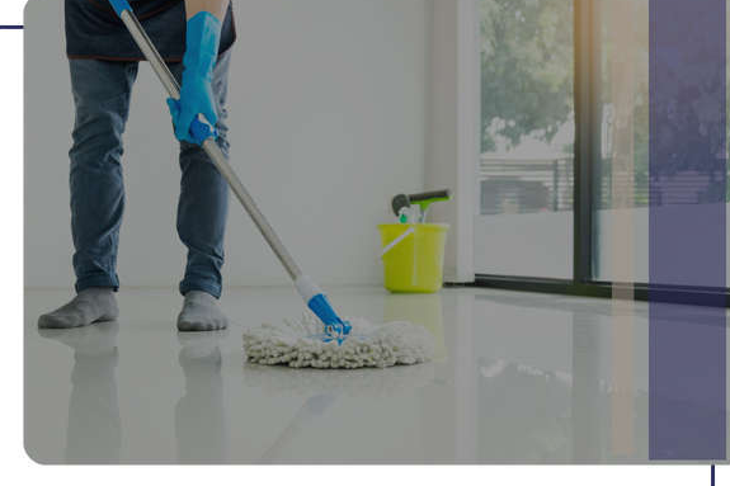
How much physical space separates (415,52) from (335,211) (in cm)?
92

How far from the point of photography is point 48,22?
2.71 metres

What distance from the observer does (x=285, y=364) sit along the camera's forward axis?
95cm

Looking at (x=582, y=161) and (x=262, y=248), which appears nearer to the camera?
(x=582, y=161)

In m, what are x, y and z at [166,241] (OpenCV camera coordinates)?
(-0.85, -0.01, 2.87)

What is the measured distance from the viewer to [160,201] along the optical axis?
113 inches

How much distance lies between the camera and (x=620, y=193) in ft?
7.82

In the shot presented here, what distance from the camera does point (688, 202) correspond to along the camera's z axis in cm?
215

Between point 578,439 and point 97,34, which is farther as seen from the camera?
point 97,34

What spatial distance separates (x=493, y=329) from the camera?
4.66 feet

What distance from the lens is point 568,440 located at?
584 millimetres

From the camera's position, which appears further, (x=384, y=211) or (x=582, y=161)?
(x=384, y=211)

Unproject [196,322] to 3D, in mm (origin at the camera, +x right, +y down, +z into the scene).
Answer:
(-332, 157, 1312)

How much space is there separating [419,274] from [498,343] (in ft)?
4.94

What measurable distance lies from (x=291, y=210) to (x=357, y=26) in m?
0.98

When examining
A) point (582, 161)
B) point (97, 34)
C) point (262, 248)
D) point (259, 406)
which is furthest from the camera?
point (262, 248)

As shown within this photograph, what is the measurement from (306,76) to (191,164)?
187cm

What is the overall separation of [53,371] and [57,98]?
214 centimetres

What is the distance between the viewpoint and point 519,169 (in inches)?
114

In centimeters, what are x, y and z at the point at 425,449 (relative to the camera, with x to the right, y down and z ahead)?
(5, 17, 56)

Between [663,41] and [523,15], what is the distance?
2.58 feet

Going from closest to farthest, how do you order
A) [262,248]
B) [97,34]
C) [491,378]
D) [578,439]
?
[578,439] < [491,378] < [97,34] < [262,248]

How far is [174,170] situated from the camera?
2.89 m
